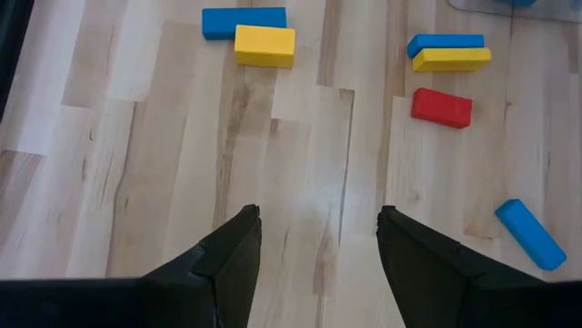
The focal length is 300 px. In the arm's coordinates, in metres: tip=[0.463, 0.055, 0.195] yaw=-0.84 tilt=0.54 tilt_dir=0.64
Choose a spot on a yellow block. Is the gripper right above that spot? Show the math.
Yellow block: pixel (264, 44)
Where the gripper would land: (294, 221)
Offset right in the picture ≈ -0.032 m
Offset up in the picture ≈ 0.176 m
Picture right, in the arm's axes = (cos(yaw), sin(yaw)) = (cos(-0.84), sin(-0.84)) = (0.667, -0.745)
Picture up, in the arm's axes = (-sin(yaw), cos(yaw)) = (0.745, 0.667)
Move = offset right · picture right + offset up · picture up = -0.032 · (0.667, -0.745) + 0.176 · (0.745, 0.667) = (0.110, 0.141) m
New position = tip + move = (0.463, 0.055) + (0.110, 0.141) = (0.573, 0.196) m
Length of the move = √(0.110² + 0.141²) = 0.179 m
Lined up (within 0.02 m)? 0.179 ≥ 0.02, so no
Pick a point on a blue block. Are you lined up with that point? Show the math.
Blue block: pixel (514, 214)
Where the gripper would land: (294, 221)
Offset right in the picture ≈ 0.229 m
Offset up in the picture ≈ 0.005 m
Picture right, in the arm's axes = (cos(yaw), sin(yaw)) = (cos(-0.84), sin(-0.84)) = (0.667, -0.745)
Picture up, in the arm's axes = (-sin(yaw), cos(yaw)) = (0.745, 0.667)
Move = offset right · picture right + offset up · picture up = 0.229 · (0.667, -0.745) + 0.005 · (0.745, 0.667) = (0.156, -0.167) m
New position = tip + move = (0.463, 0.055) + (0.156, -0.167) = (0.619, -0.112) m
Length of the move = √(0.156² + (-0.167)²) = 0.229 m
Lined up (within 0.02 m)? 0.229 ≥ 0.02, so no
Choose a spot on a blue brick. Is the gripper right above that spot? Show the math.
Blue brick: pixel (423, 41)
Where the gripper would land: (294, 221)
Offset right in the picture ≈ 0.138 m
Offset up in the picture ≈ 0.188 m
Picture right, in the arm's axes = (cos(yaw), sin(yaw)) = (cos(-0.84), sin(-0.84)) = (0.667, -0.745)
Picture up, in the arm's axes = (-sin(yaw), cos(yaw)) = (0.745, 0.667)
Move = offset right · picture right + offset up · picture up = 0.138 · (0.667, -0.745) + 0.188 · (0.745, 0.667) = (0.232, 0.023) m
New position = tip + move = (0.463, 0.055) + (0.232, 0.023) = (0.695, 0.078) m
Length of the move = √(0.232² + 0.023²) = 0.233 m
Lined up (within 0.02 m)? 0.233 ≥ 0.02, so no
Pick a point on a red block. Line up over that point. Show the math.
Red block: pixel (443, 108)
Where the gripper would land: (294, 221)
Offset right in the picture ≈ 0.160 m
Offset up in the picture ≈ 0.119 m
Picture right, in the arm's axes = (cos(yaw), sin(yaw)) = (cos(-0.84), sin(-0.84)) = (0.667, -0.745)
Picture up, in the arm's axes = (-sin(yaw), cos(yaw)) = (0.745, 0.667)
Move = offset right · picture right + offset up · picture up = 0.160 · (0.667, -0.745) + 0.119 · (0.745, 0.667) = (0.195, -0.040) m
New position = tip + move = (0.463, 0.055) + (0.195, -0.040) = (0.658, 0.015) m
Length of the move = √(0.195² + (-0.040)²) = 0.199 m
Lined up before the move (within 0.02 m)? 0.199 ≥ 0.02, so no
